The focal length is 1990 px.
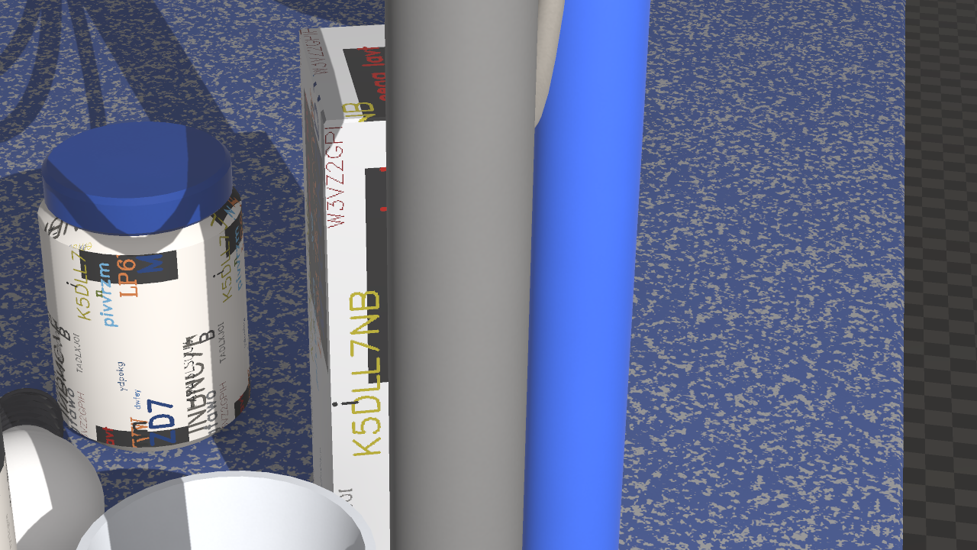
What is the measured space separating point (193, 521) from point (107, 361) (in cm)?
15.3

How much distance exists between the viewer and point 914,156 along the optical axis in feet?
8.824

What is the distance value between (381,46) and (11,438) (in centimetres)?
18.9

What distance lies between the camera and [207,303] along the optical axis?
72.7cm

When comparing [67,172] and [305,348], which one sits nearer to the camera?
[67,172]

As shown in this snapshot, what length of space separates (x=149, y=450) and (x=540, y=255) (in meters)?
0.276

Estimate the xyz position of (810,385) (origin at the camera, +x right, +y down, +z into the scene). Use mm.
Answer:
(129, 44, 800)

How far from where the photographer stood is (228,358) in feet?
2.448

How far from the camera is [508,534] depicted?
32.8 centimetres

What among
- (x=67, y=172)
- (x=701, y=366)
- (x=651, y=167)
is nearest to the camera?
(x=67, y=172)

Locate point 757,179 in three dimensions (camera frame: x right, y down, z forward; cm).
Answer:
(13.0, -4.6, 96.4)

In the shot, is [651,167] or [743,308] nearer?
[743,308]

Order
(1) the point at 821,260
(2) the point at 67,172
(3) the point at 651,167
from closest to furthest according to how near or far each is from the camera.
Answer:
(2) the point at 67,172 → (1) the point at 821,260 → (3) the point at 651,167

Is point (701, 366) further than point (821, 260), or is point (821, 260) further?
point (821, 260)

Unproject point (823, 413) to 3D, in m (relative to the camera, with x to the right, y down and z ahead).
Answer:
(0.132, 0.054, 0.782)

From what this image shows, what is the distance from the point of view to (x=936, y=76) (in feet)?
9.617

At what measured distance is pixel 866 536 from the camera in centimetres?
71.2

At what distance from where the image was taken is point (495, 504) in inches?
12.69

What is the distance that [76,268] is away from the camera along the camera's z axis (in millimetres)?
712

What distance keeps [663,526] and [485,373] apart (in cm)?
41.8

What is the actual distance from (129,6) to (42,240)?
0.449 meters

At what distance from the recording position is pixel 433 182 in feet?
0.960

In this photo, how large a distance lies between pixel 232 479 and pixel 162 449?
0.170m
